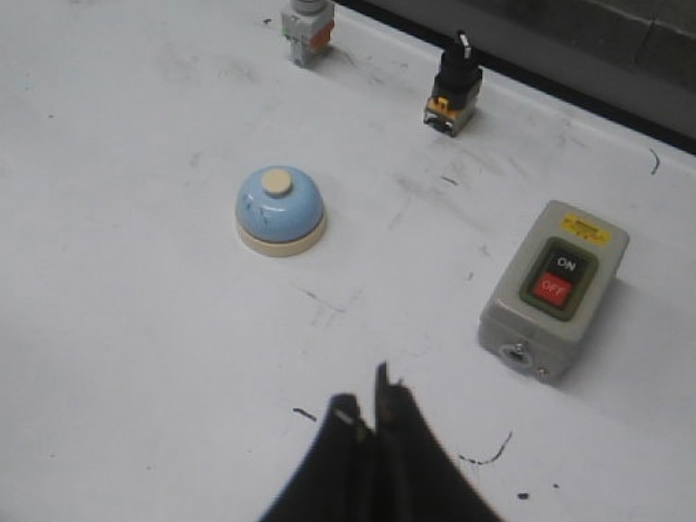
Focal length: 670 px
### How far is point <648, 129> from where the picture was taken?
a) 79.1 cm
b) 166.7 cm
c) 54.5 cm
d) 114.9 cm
c) 54.5 cm

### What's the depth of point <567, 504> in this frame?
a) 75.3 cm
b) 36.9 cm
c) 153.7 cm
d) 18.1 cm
b) 36.9 cm

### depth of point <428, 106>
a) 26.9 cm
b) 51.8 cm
b) 51.8 cm

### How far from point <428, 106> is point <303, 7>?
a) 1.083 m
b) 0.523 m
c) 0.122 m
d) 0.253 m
c) 0.122 m

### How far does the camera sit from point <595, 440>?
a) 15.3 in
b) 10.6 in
a) 15.3 in

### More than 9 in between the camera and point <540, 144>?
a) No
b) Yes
b) Yes

